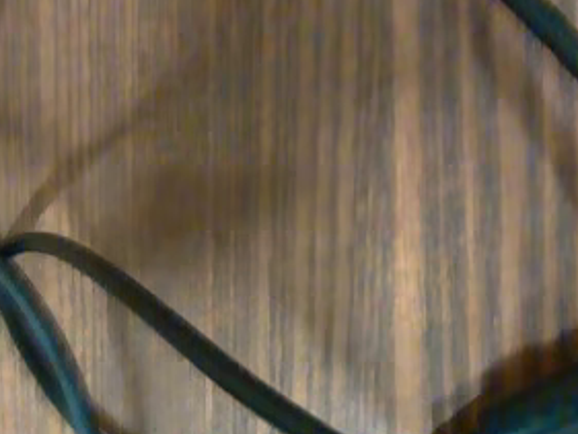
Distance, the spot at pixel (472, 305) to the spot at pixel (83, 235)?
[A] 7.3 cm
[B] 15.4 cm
[A] 7.3 cm
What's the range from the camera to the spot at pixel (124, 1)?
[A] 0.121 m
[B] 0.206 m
[A] 0.121 m
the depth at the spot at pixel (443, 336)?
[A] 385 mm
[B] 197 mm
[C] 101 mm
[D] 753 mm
[C] 101 mm
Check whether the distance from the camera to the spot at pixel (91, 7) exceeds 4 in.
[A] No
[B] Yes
[B] Yes
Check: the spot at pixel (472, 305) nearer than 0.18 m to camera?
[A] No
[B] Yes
[B] Yes
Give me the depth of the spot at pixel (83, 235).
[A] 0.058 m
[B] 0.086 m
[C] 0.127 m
[C] 0.127 m
